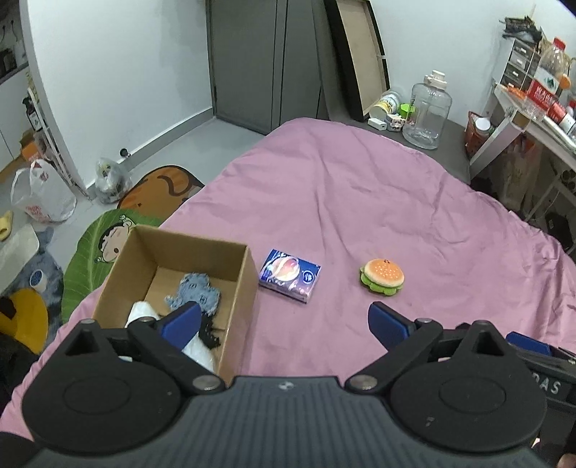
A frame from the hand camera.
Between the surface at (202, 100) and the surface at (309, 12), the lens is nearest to the surface at (309, 12).
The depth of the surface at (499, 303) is 33.2 centimetres.
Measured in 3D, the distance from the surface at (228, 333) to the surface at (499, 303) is 42.4 centimetres.
